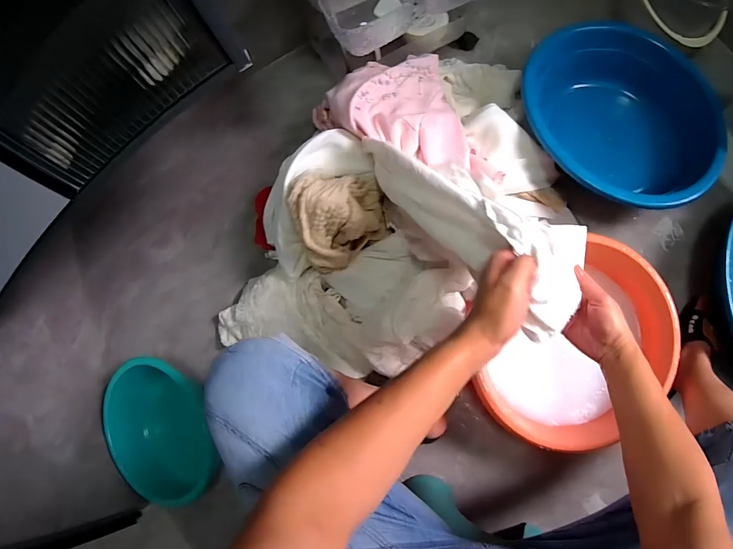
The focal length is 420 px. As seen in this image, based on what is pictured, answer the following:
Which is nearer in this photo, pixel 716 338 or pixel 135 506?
pixel 716 338

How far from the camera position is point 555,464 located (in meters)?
0.71

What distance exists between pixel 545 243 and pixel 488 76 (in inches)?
26.42

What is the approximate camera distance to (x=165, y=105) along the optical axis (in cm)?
47.2

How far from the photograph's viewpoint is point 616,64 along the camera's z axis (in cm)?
71.4

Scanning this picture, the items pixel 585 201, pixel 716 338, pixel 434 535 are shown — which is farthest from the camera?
pixel 585 201

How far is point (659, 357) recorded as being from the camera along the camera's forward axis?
1.961ft

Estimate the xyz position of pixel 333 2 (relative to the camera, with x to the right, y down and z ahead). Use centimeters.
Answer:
(-8.2, -45.7, 61.0)

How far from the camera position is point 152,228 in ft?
3.28

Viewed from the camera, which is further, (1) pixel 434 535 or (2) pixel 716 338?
(2) pixel 716 338

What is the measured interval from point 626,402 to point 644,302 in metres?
0.36

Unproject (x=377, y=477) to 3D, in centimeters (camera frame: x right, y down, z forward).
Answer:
(0.2, 16.9, 32.3)

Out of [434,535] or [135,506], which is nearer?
[434,535]

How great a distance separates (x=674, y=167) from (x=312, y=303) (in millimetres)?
847

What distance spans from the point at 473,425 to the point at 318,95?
2.688ft

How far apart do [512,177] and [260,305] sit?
53.3cm

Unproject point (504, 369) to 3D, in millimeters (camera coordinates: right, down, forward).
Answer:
(269, 193, 792)

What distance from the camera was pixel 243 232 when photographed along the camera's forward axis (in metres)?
0.93

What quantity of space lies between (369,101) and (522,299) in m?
0.52

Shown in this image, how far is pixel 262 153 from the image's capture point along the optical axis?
3.178 feet

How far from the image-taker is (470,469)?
2.431ft

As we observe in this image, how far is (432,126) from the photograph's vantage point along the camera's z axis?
2.263 feet

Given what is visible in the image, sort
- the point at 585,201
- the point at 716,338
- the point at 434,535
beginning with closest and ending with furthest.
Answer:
the point at 434,535, the point at 716,338, the point at 585,201
